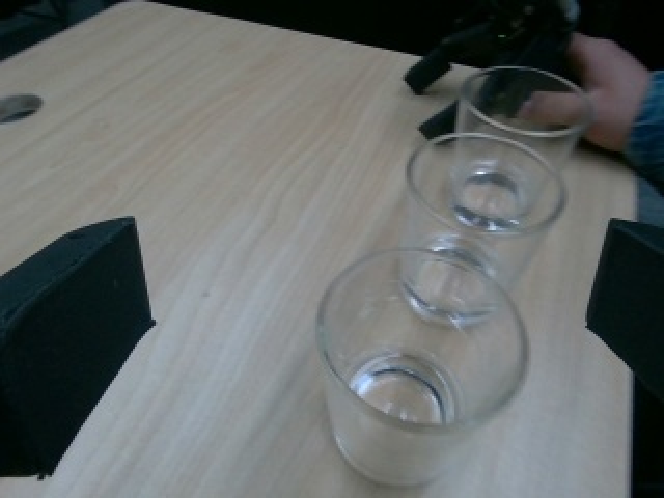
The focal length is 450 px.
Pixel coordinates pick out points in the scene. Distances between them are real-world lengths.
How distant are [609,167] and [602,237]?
0.08 m

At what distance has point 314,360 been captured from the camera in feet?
0.79

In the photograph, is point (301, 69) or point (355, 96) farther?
point (301, 69)

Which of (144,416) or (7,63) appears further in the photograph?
(7,63)

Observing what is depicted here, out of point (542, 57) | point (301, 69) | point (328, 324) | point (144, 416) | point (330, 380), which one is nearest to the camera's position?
point (330, 380)

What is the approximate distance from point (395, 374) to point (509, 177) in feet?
0.41

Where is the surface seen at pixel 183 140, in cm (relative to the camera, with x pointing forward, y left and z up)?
(37.4, 12.3, 9.1)

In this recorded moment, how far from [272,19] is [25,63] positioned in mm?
288

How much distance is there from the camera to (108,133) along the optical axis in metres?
0.38

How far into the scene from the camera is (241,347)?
247 mm

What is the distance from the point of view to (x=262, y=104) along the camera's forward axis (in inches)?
16.14

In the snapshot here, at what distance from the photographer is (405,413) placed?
8.65 inches

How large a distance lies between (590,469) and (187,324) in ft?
0.71

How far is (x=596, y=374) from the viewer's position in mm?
235

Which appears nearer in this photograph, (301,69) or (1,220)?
(1,220)

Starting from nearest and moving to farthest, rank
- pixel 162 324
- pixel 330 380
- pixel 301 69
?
pixel 330 380 < pixel 162 324 < pixel 301 69

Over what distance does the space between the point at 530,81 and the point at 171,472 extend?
11.71 inches

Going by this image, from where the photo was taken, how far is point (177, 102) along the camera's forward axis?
41.3cm

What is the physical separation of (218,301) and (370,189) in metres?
0.14

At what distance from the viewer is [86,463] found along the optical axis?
0.21 m

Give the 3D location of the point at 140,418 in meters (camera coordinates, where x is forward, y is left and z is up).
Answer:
(0.221, 0.094, -0.083)

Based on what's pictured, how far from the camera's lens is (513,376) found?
0.489ft

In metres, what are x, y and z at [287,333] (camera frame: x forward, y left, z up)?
(0.253, 0.025, -0.047)
